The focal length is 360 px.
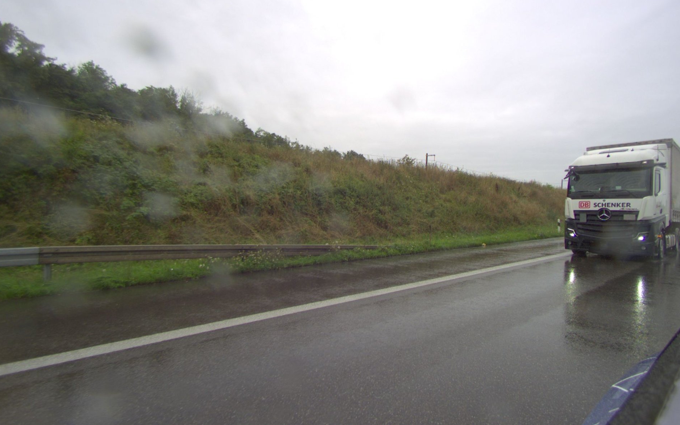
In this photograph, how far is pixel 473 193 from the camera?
28.7 meters

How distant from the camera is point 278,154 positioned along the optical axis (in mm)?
19134

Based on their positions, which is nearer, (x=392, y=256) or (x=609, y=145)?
(x=392, y=256)

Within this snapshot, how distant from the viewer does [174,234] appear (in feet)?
36.5

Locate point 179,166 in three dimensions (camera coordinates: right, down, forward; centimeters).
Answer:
(-659, -182, 1462)

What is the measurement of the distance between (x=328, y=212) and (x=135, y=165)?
25.8 ft

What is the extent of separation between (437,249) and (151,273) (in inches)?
403

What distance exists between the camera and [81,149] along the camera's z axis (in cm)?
1051

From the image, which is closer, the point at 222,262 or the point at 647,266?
the point at 222,262

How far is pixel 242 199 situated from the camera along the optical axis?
1403cm

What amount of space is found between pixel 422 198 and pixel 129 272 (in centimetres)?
1822

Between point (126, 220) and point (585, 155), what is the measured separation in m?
15.3

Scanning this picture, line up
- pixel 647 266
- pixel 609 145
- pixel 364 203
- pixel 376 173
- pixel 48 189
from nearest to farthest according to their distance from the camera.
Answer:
pixel 48 189 → pixel 647 266 → pixel 609 145 → pixel 364 203 → pixel 376 173

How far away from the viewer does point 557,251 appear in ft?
44.3

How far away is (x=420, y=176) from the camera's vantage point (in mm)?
26411

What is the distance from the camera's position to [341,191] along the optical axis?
1812 cm

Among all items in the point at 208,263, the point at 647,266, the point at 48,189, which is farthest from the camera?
the point at 647,266

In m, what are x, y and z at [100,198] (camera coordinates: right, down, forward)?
(-7.19, -0.39, 10.67)

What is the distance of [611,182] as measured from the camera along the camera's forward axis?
13346 millimetres

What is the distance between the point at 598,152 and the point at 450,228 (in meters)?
9.08

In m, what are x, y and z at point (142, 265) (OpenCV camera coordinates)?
(-4.80, 1.24, 8.62)

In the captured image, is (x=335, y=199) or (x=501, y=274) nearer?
(x=501, y=274)

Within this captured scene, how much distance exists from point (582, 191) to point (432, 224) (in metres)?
8.23
